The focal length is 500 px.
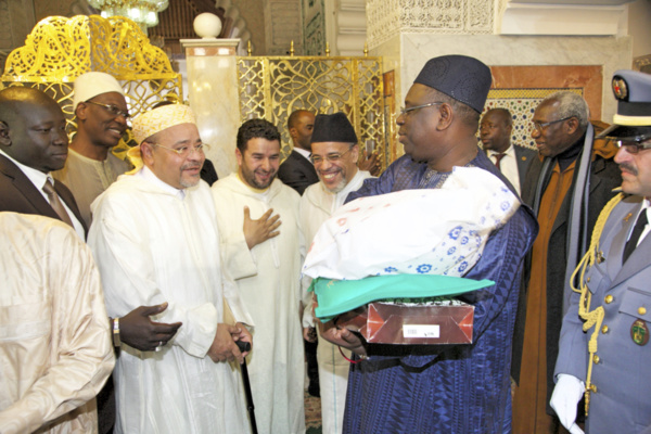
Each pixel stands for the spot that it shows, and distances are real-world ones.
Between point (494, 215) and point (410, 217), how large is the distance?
0.27 meters

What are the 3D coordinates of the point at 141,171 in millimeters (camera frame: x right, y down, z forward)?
(-1012, -248, 2748)

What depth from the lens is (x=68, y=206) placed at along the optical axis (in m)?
2.58

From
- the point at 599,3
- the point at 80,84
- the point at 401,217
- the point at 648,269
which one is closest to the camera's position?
the point at 401,217

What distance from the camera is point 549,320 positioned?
313cm

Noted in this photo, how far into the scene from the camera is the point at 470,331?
4.73 ft

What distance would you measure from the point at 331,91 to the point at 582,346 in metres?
4.11

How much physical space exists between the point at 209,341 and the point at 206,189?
3.03 ft

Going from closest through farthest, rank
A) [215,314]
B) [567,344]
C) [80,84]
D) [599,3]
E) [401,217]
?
[401,217]
[567,344]
[215,314]
[80,84]
[599,3]

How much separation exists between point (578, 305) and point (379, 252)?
1.23m

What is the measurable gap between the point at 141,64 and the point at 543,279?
14.0 ft

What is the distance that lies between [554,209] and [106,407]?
2.86 metres

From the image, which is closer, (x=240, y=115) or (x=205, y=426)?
(x=205, y=426)

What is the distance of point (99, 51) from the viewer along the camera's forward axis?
16.5ft

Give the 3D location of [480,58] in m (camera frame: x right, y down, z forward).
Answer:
(1.50, -1.54, 4.83)

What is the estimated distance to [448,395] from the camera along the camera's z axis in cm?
181

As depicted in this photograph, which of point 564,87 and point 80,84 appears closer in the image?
point 80,84

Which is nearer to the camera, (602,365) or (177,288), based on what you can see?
(602,365)

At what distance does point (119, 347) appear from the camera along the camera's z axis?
2.54m

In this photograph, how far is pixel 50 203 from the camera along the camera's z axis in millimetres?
2422

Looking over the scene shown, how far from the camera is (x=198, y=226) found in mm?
2783

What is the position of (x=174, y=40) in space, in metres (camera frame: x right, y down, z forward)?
(-5.32, -6.20, 17.56)

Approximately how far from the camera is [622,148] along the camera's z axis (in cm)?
186
